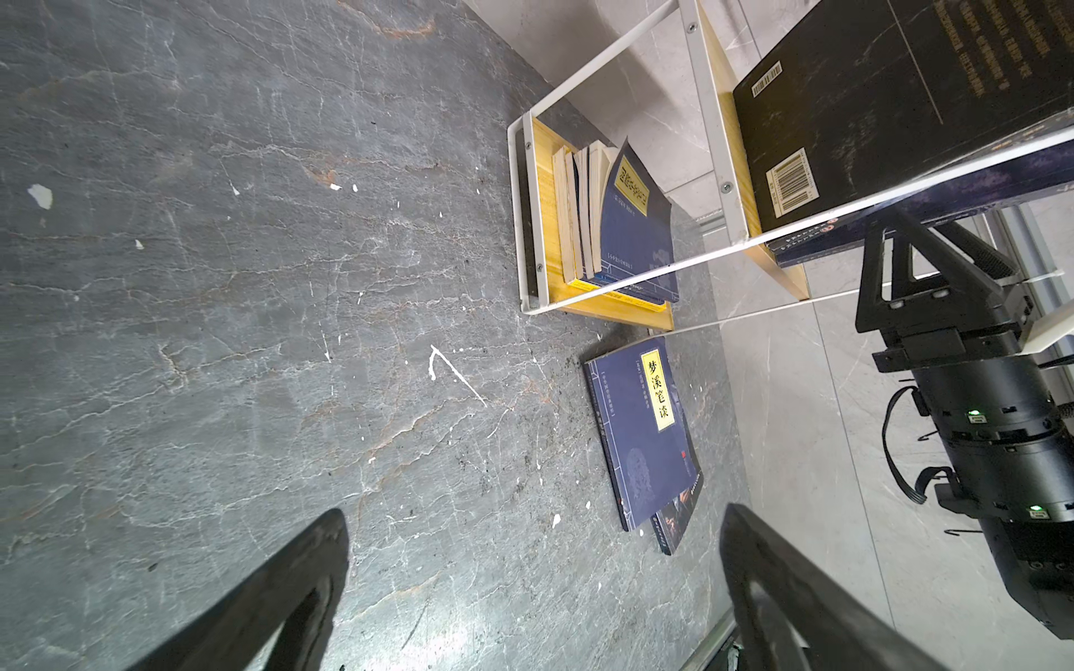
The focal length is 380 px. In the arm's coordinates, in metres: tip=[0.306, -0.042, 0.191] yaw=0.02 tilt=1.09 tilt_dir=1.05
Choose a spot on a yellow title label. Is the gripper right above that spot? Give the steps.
Yellow title label: at (650, 359)
Going straight down, the gripper lands at: (306, 510)
Gap right in the image ≈ 0.360 m
Gap up in the image ≈ 0.151 m
Image right, in the arm's axes = (cos(yaw), sin(yaw)) = (cos(0.02), sin(0.02)) = (1.000, 0.020)
Image up, in the arm's axes = (-sin(yaw), cos(yaw)) = (-0.020, 1.000)
Move = gap right × image right + gap up × image up = 0.360 × (1.000, 0.020) + 0.151 × (-0.020, 1.000) = (0.357, 0.158) m
Target = tip + move = (0.306, -0.042) + (0.357, 0.158) = (0.663, 0.116) m
Length of the move = √(0.357² + 0.158²) = 0.390 m
Lined up (within 0.02 m)? 0.390 ≥ 0.02, so no
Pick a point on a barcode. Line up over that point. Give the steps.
Barcode: at (792, 185)
Going straight down, the gripper lands at: (306, 510)
Gap right in the image ≈ 0.216 m
Gap up in the image ≈ 0.201 m
Image right, in the arm's axes = (cos(yaw), sin(yaw)) = (cos(0.02), sin(0.02)) = (1.000, 0.020)
Image up, in the arm's axes = (-sin(yaw), cos(yaw)) = (-0.020, 1.000)
Move = gap right × image right + gap up × image up = 0.216 × (1.000, 0.020) + 0.201 × (-0.020, 1.000) = (0.212, 0.205) m
Target = tip + move = (0.306, -0.042) + (0.212, 0.205) = (0.518, 0.163) m
Length of the move = √(0.212² + 0.205²) = 0.295 m
Lined up already (within 0.02 m)? 0.295 ≥ 0.02, so no
